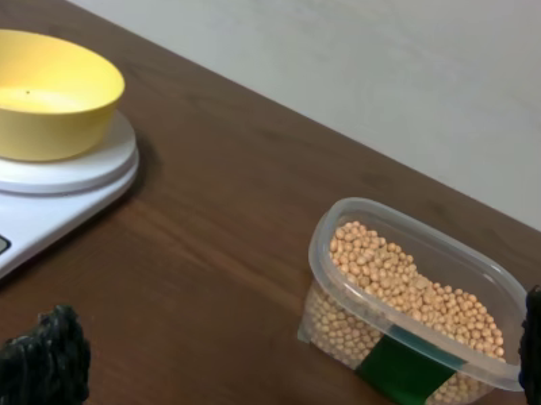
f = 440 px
**Question:** Between the green label at (402, 370) and the bowl at (22, 91), what's the distance (millimetres)?
**Answer:** 341 mm

**Question:** How far from the camera would you say the spot at (27, 105) is (millimetres)?
**Answer:** 340 mm

**Question:** Check: the green label at (402, 370) nearer than 540 mm to camera?
**Answer:** yes

**Question:** Need to know how much deeper the spot at (407, 54) is than the spot at (513, 384). (Unit: millimetres)
**Answer:** 292 mm

